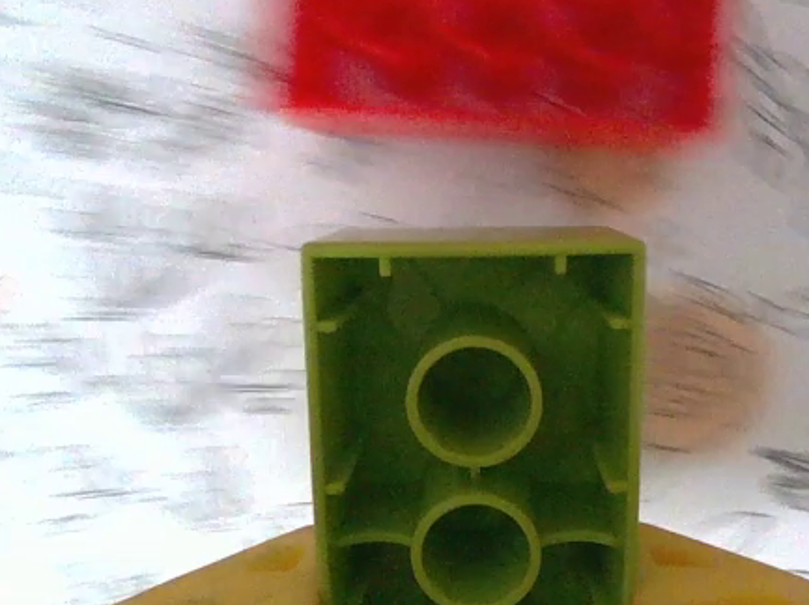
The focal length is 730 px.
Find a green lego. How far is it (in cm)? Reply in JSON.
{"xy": [456, 449], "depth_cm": 7.3}
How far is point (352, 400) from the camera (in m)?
0.082
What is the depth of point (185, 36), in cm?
12.9
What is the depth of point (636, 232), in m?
0.125
